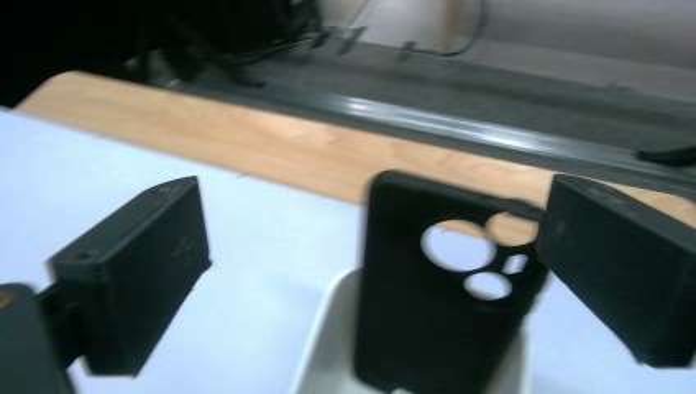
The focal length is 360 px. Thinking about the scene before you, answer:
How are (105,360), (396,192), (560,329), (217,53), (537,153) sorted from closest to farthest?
1. (105,360)
2. (396,192)
3. (560,329)
4. (537,153)
5. (217,53)

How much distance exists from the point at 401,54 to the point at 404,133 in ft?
1.472

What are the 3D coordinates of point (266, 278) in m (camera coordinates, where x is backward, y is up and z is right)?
(-0.294, -0.067, -0.066)

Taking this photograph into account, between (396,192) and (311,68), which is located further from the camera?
(311,68)

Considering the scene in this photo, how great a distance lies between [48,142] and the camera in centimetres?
42.6

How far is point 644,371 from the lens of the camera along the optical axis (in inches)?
8.91

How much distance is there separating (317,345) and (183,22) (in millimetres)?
1490

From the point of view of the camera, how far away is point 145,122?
45.1 centimetres

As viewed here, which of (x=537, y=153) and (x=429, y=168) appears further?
(x=537, y=153)

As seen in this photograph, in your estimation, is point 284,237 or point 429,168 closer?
point 284,237

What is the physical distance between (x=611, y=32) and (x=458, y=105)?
0.613 meters

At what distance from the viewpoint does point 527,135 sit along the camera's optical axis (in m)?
1.137

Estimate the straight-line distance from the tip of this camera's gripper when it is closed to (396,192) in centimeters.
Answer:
3.7

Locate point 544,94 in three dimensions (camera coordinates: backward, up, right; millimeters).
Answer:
(-1257, 362, 697)

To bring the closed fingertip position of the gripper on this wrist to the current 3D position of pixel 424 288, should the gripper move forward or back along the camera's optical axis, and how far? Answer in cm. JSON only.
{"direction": "forward", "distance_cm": 5.6}

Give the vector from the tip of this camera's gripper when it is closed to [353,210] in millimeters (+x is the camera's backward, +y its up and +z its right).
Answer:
(-206, -6, -3)

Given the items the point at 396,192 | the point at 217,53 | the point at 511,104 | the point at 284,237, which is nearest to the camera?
the point at 396,192

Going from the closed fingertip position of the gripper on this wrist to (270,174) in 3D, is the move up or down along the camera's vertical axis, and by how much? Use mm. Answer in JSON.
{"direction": "up", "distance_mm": 30}

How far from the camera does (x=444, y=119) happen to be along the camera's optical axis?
1.245 metres

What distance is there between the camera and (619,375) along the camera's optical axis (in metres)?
0.227

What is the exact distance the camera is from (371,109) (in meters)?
1.307

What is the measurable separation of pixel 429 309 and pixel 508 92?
130.5cm

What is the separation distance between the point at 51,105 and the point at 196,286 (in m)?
0.398

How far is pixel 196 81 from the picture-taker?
59.78 inches

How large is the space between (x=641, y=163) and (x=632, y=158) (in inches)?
0.96

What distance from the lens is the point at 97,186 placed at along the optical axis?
0.376 meters

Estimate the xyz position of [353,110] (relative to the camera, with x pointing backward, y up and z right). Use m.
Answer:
(-1.287, 0.309, 0.023)
